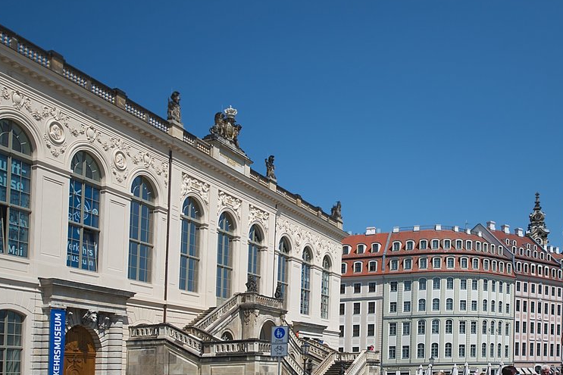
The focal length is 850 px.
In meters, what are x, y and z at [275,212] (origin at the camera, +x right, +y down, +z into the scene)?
(-0.39, 1.68, 57.28)

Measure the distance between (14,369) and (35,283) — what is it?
11.1 feet

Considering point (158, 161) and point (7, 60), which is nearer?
point (7, 60)

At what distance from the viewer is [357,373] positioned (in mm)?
52228

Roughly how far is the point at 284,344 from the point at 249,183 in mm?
27060

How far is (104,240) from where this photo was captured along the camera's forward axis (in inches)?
1535

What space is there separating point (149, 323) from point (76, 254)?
5.61 m

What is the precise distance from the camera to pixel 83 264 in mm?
37707

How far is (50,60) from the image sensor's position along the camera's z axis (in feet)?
119

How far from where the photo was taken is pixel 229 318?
46.7m

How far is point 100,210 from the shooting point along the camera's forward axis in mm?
39201

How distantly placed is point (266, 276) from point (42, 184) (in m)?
22.8

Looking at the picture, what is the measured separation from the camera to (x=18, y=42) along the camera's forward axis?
112 ft

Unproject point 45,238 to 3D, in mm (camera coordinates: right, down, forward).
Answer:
(-9456, 2044, 35094)

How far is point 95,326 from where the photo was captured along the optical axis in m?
37.3

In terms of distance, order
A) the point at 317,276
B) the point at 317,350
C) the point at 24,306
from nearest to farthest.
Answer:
the point at 24,306, the point at 317,350, the point at 317,276

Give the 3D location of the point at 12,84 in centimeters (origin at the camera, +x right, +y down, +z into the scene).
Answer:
(-1039, -399, 3403)

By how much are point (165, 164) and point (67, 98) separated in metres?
8.31

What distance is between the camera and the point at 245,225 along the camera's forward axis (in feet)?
173

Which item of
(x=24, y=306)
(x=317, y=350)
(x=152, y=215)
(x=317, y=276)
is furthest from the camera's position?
(x=317, y=276)

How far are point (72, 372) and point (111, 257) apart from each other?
5684 mm

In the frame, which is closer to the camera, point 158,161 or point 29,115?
point 29,115
